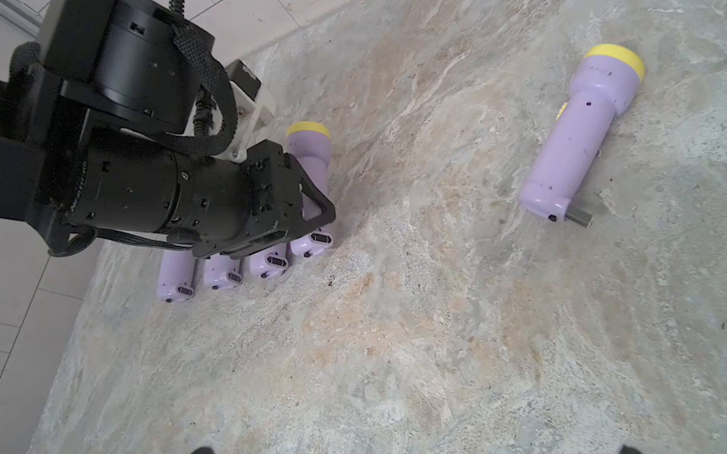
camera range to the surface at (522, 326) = 11.2 inches
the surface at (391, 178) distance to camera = 16.5 inches
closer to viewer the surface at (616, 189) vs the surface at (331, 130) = The surface at (616, 189)
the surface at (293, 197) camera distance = 13.2 inches
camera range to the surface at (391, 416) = 12.6 inches
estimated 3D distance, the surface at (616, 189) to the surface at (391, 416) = 9.5 inches
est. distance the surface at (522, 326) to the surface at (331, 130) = 12.8 inches
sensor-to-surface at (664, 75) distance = 11.4 inches
